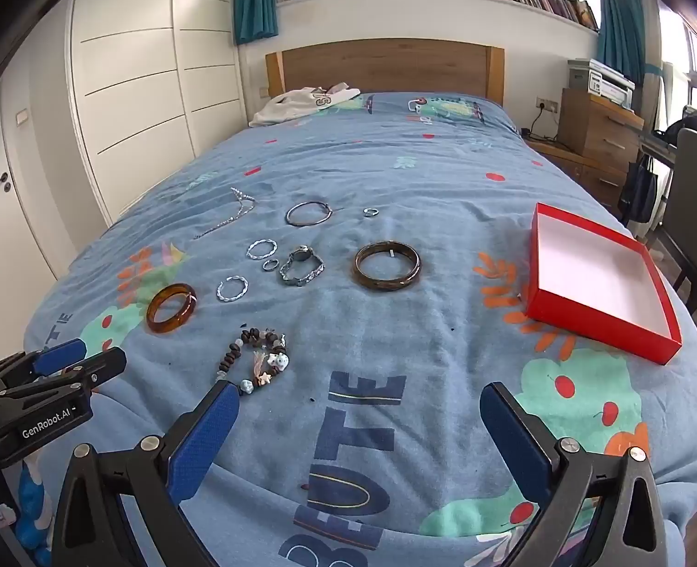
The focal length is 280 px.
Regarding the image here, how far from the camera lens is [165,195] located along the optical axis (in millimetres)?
649

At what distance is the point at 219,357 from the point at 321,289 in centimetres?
12.4

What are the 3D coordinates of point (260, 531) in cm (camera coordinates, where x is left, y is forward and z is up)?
(6.4, 13.3, -16.8)

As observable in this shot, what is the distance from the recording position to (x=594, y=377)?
17.1cm

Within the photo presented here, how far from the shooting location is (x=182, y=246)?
39.8 centimetres

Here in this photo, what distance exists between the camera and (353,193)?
0.451m

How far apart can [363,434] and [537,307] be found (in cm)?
19.0

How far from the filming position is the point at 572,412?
154 millimetres

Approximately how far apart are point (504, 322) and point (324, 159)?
54.3 cm

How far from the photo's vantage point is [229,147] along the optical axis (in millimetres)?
959

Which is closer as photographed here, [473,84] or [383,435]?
[383,435]

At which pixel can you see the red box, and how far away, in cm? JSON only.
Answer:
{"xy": [603, 327], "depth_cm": 18.5}

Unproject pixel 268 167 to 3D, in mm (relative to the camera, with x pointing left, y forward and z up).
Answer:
(192, 623, 279)

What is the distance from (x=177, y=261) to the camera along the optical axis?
14.51 inches

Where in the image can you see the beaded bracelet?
[256,360]

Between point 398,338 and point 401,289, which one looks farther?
point 401,289

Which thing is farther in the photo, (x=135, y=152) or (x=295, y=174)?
(x=135, y=152)

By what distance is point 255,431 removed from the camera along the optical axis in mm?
189

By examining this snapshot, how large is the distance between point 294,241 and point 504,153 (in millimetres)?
722

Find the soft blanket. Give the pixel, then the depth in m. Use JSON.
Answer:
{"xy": [399, 179], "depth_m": 0.491}
